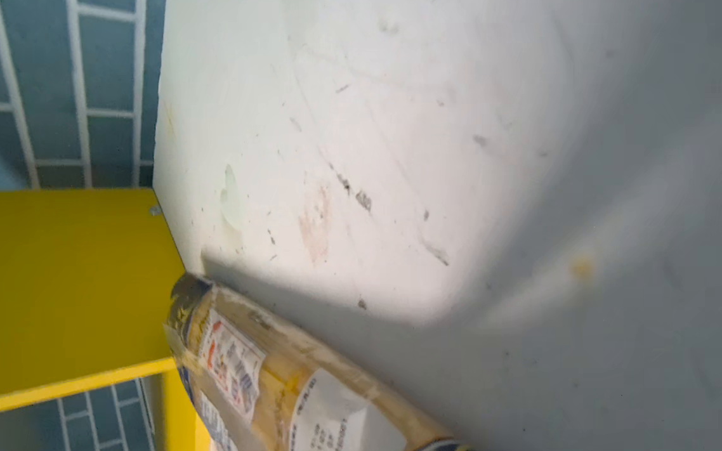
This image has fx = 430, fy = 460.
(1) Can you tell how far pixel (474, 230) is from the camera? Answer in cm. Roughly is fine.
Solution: roughly 10 centimetres
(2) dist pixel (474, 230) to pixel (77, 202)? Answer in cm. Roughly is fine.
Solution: roughly 41 centimetres
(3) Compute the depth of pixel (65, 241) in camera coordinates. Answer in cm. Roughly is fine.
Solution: roughly 37 centimetres
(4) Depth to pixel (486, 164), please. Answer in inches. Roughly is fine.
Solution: roughly 4 inches
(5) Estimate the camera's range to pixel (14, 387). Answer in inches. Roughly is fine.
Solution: roughly 10 inches
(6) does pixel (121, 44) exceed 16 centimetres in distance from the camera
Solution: yes
